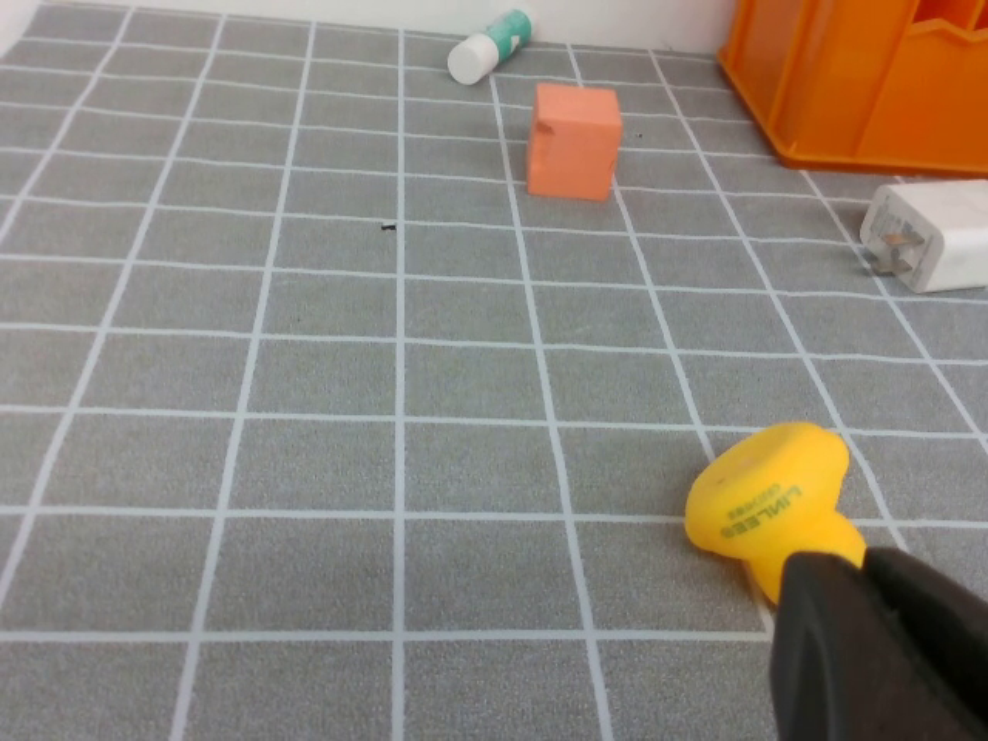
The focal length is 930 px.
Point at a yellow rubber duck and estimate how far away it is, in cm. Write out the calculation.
Location: (772, 502)
Endpoints: (698, 547), (841, 485)
Size in the image = sqrt((841 - 698)^2 + (547 - 485)^2) = 156 px
True size ≈ 4.0 cm
Distance = focal length * true size / size in the image = 930 * 4.0 / 156 = 23.8 cm
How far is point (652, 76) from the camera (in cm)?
54.2
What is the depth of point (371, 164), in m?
0.423
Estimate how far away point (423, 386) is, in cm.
30.8
